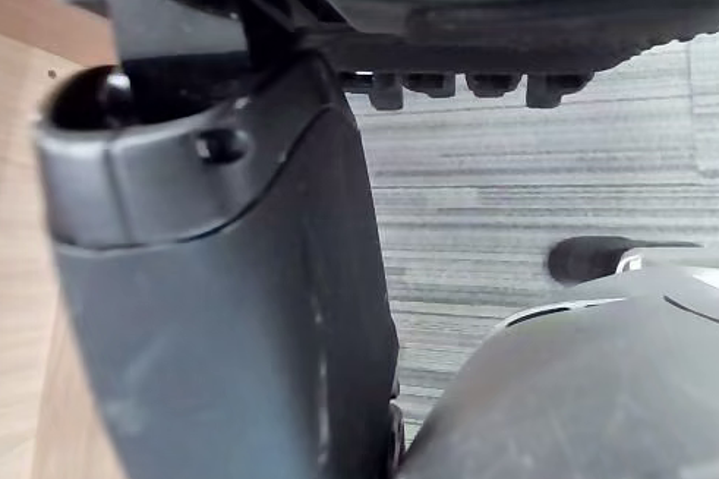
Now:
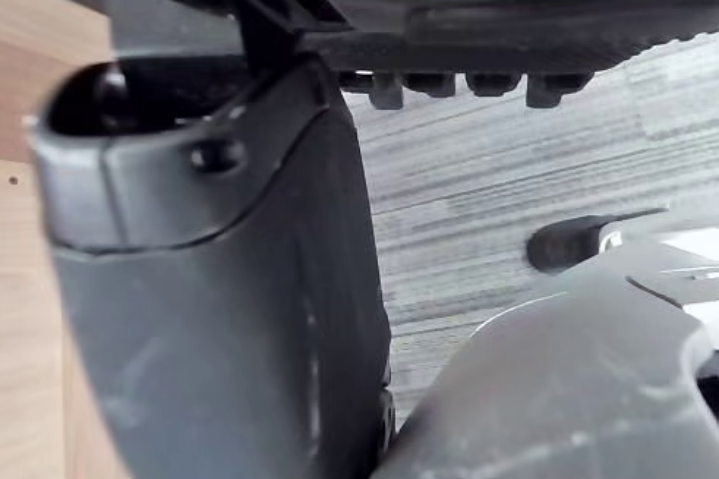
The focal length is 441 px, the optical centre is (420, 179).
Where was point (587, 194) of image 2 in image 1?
[622, 214]
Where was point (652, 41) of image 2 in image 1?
on the gripper
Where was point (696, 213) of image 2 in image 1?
out of view
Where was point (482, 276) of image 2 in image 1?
[498, 272]
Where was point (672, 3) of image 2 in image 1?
on the gripper
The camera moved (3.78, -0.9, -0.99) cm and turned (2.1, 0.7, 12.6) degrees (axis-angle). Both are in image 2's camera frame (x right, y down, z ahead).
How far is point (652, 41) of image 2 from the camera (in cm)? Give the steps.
Match in image 1: it moves with the camera, so can't triangulate
Depth ≈ 6.6 cm
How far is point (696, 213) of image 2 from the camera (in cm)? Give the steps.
Match in image 1: out of view, so can't triangulate
Depth ≈ 49.2 cm
